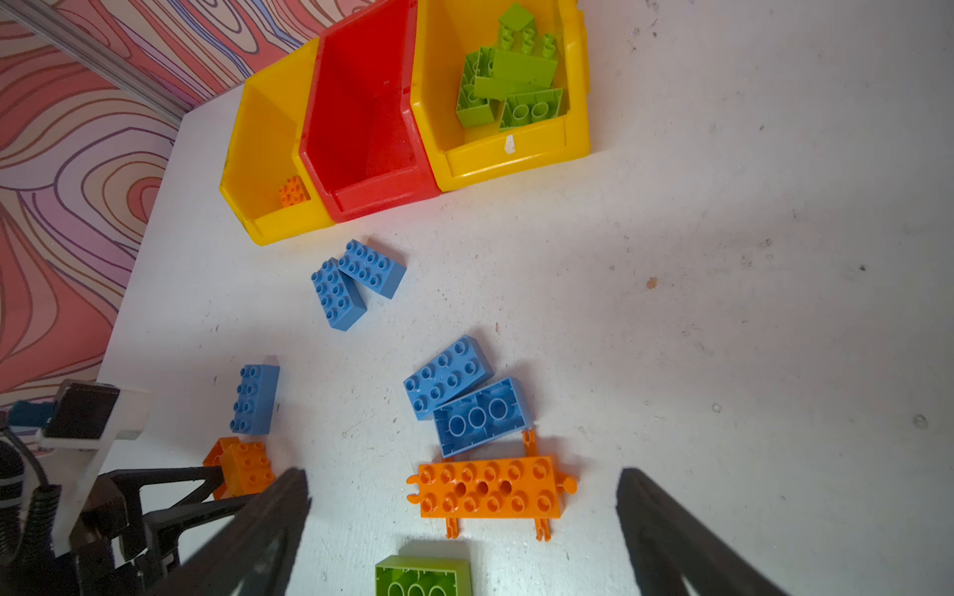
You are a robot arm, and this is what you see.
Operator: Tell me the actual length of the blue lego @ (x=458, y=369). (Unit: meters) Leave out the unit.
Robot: 0.066
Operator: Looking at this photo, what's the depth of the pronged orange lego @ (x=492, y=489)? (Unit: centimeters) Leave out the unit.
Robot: 21.5
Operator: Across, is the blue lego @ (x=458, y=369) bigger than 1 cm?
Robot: yes
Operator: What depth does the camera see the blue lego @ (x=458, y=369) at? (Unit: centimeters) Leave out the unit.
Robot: 24.8
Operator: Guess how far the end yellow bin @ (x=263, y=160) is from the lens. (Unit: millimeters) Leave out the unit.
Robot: 398
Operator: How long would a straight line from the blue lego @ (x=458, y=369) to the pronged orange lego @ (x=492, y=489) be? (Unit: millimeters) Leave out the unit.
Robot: 77
